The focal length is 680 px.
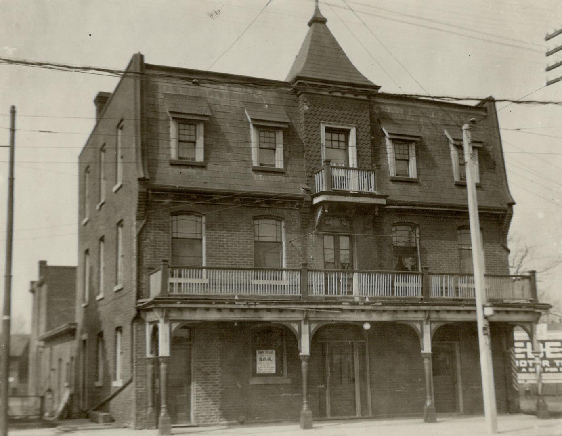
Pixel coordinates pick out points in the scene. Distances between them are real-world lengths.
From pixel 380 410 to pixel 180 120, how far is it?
38.7 feet

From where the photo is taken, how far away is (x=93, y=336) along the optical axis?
26.4 metres

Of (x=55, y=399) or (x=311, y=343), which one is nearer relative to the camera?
(x=311, y=343)

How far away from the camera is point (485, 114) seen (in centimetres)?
2753

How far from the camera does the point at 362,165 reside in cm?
2431

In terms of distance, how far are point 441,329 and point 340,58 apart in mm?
10696

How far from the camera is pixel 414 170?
83.1 feet

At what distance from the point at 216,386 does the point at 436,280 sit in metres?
8.10

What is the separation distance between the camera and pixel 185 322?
1917cm

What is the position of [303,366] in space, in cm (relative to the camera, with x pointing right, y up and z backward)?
(68, -441, -2009)

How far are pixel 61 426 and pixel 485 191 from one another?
1750 centimetres

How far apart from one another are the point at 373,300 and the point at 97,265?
1118 centimetres

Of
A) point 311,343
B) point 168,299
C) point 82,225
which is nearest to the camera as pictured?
point 168,299

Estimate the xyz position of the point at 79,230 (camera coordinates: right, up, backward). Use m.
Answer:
(-8.89, -0.56, -29.86)

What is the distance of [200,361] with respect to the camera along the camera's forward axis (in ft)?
69.0

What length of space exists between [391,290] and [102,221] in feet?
37.0

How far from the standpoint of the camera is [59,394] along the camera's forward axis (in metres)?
32.8

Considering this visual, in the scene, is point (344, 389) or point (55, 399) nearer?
point (344, 389)

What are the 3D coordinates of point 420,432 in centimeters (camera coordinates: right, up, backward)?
(384, -590, -1866)

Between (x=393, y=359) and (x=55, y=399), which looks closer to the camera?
(x=393, y=359)

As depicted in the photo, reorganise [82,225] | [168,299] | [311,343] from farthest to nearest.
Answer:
[82,225]
[311,343]
[168,299]

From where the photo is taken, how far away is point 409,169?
1001 inches

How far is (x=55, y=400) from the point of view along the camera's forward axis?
108 feet
